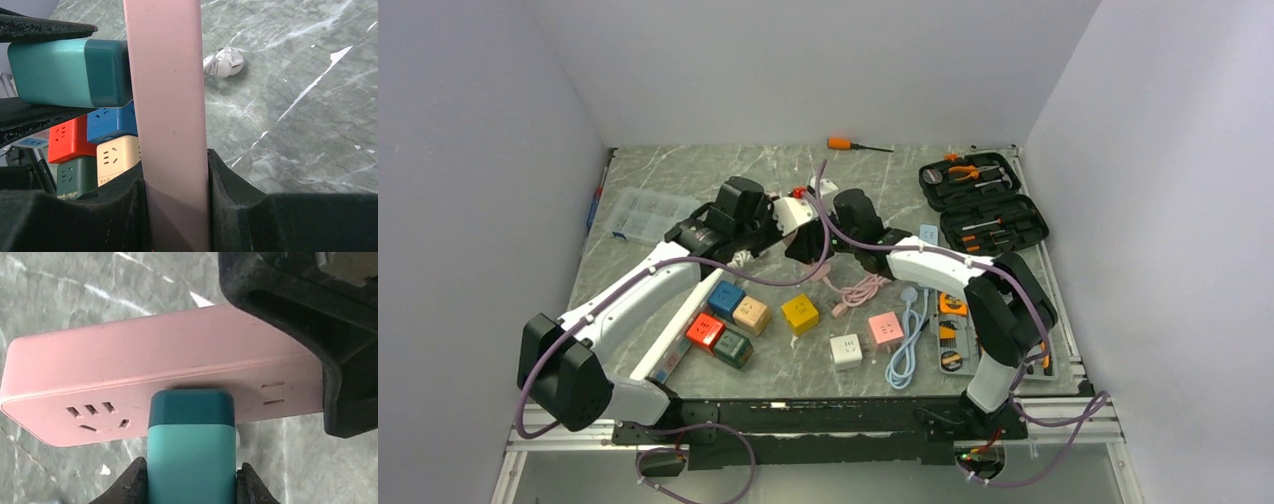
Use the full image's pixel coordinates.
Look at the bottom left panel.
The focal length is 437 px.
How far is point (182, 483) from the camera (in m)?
0.119
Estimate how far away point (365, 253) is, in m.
0.063
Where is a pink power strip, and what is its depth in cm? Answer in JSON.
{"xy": [144, 380], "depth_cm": 12.5}
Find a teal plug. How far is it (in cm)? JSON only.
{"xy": [192, 470], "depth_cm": 12.0}
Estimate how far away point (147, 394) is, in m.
0.131
